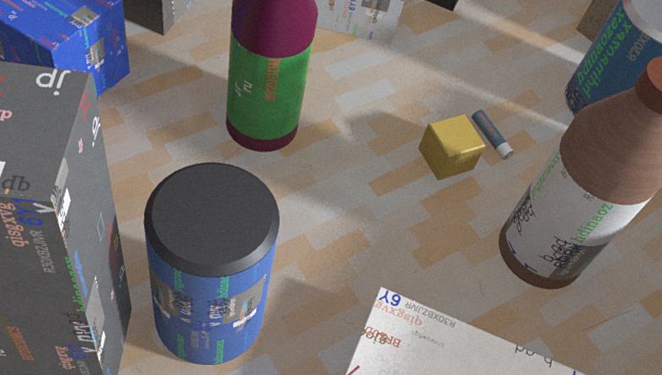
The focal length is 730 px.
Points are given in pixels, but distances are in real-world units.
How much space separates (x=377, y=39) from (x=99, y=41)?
22.8 centimetres

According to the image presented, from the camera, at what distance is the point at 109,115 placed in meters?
0.533

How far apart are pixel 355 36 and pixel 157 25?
0.162 metres

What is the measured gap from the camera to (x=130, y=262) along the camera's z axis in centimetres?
47.0

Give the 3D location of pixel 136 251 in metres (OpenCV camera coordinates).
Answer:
(-0.125, 0.041, 0.475)

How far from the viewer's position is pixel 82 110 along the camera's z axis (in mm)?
272

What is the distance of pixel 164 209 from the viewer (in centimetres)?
35.5

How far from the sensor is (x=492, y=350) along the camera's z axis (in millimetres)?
440

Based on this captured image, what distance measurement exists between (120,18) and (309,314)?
241mm

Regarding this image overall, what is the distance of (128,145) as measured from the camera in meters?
0.520

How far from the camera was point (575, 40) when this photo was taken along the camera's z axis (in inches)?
25.84

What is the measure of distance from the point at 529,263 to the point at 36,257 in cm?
32.4

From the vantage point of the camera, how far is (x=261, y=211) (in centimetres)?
36.3

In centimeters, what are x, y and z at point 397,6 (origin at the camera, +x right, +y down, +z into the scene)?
(5.3, -14.4, 58.3)

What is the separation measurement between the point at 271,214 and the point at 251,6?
0.142 m

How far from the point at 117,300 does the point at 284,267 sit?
122 mm

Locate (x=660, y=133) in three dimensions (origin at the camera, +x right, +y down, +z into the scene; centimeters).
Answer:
(17.4, -2.8, 38.8)

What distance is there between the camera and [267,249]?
0.355m
